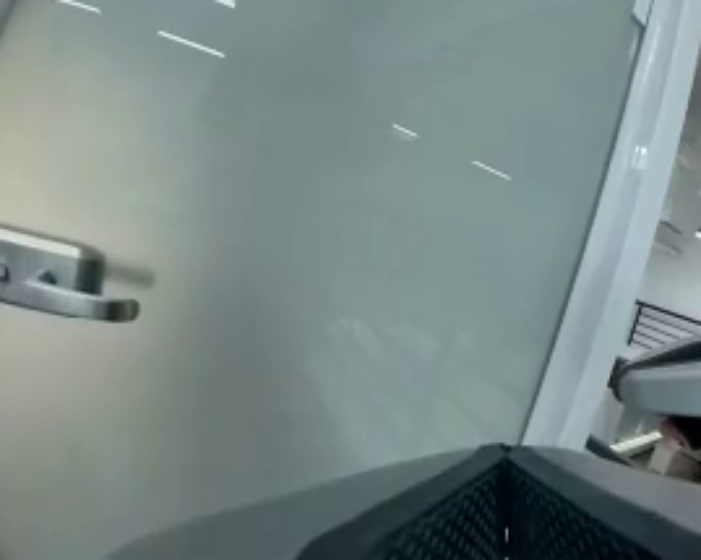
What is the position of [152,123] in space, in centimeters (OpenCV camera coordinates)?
(-21.3, -15.4, 40.9)

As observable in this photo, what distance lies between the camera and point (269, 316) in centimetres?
50.4

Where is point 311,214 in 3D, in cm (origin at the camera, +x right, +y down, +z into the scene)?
(-4.8, -7.6, 48.6)

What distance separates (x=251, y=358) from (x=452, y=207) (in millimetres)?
329

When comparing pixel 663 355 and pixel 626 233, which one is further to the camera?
pixel 626 233

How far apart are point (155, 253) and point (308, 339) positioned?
205 mm

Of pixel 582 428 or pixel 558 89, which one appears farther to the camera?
pixel 582 428

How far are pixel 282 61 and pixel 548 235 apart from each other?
482 millimetres

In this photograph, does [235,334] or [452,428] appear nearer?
[235,334]

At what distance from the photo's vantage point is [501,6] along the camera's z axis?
0.470m

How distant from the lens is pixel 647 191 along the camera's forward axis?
598 mm

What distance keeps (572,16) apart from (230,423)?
31.46 inches

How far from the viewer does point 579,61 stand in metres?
0.532

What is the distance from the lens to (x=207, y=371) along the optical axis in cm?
49.7

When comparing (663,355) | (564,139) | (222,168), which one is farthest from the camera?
(564,139)

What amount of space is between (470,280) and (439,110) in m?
0.253

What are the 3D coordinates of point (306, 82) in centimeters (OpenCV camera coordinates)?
(-6.0, -22.1, 43.9)

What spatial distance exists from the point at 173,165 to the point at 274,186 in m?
0.111

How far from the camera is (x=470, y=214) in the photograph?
0.550 meters

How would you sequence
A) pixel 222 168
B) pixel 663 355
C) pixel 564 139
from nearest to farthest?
pixel 663 355 < pixel 222 168 < pixel 564 139

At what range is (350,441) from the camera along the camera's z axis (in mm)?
588

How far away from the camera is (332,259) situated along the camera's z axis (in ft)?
1.668

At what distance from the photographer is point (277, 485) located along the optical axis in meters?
0.568
